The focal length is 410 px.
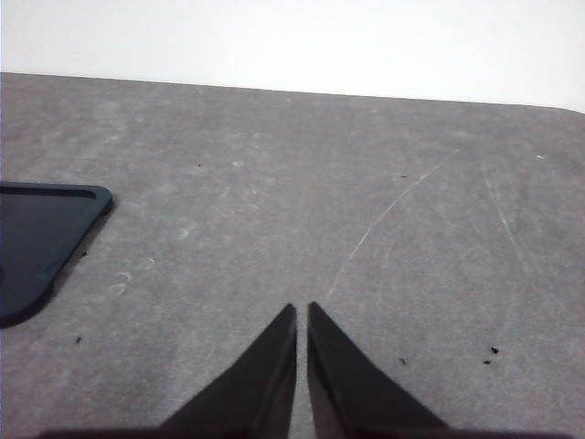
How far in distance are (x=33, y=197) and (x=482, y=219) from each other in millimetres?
410

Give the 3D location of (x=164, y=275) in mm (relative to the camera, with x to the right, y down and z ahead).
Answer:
(-99, 42, 300)

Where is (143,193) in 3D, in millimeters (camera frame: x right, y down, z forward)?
(-148, -24, 391)

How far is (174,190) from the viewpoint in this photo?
399 mm

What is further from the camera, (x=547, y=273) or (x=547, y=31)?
(x=547, y=31)

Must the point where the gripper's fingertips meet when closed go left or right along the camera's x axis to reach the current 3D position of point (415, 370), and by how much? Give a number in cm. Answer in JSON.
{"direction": "right", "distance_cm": 6.8}

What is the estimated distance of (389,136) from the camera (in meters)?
0.557

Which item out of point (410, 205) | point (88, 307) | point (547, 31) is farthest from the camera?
point (547, 31)

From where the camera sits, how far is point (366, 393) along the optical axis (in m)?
0.075

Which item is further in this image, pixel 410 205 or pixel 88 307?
pixel 410 205

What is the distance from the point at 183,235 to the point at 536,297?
27.8 cm

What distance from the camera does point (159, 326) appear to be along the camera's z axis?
26.1 centimetres

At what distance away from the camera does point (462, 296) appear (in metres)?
0.304

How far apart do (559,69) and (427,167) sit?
372 millimetres

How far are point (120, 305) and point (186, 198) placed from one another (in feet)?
0.464

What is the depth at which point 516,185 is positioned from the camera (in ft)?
1.509

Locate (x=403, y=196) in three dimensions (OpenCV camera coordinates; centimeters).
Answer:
(10.6, -2.3, 42.3)

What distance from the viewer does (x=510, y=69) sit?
0.666 metres

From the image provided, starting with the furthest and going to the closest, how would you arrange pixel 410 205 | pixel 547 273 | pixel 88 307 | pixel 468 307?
pixel 410 205
pixel 547 273
pixel 468 307
pixel 88 307

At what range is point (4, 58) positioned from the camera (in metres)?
0.657

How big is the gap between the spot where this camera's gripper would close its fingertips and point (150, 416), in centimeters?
13.8

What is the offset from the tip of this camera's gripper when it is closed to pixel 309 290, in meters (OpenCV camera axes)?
(0.006, 0.023, 0.175)

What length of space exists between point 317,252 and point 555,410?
184 millimetres

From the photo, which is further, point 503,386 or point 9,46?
point 9,46

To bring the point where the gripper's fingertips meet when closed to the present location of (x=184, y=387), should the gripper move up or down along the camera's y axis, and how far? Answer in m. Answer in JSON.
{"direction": "down", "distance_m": 0.063}

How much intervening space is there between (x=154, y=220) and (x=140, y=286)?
0.082 meters

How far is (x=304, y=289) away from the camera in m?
0.299
